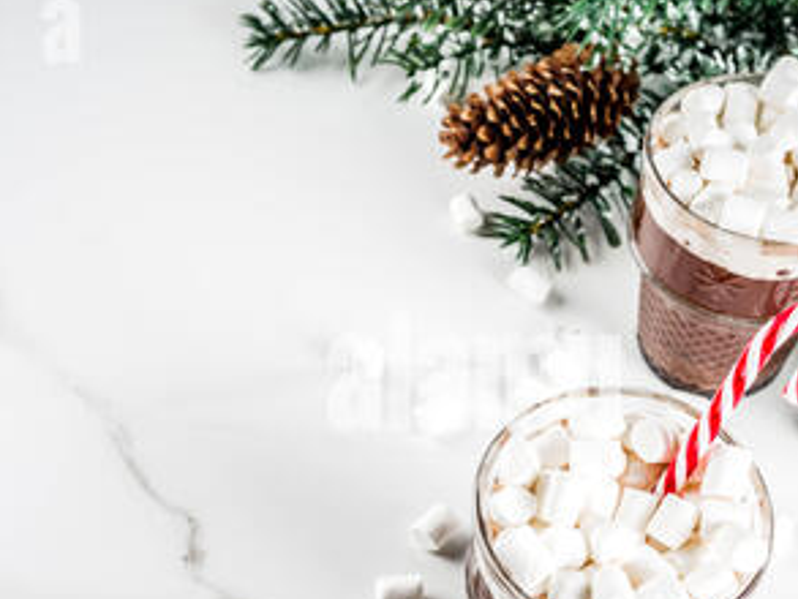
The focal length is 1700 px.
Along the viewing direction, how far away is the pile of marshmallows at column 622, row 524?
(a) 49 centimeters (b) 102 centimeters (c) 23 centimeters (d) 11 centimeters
a
